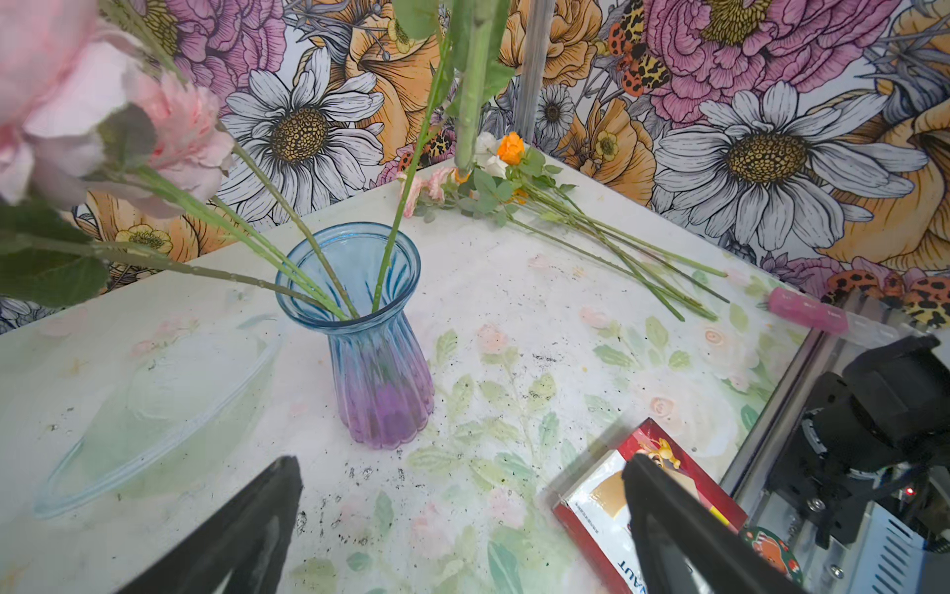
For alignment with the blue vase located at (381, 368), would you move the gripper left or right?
Left.

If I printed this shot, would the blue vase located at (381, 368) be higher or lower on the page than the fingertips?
Higher.

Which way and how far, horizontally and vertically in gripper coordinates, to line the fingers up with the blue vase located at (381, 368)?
0.066 meters left; 0.095 meters down.

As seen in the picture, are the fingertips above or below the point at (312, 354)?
Below.

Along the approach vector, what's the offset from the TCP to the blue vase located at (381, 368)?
About 0.161 meters.

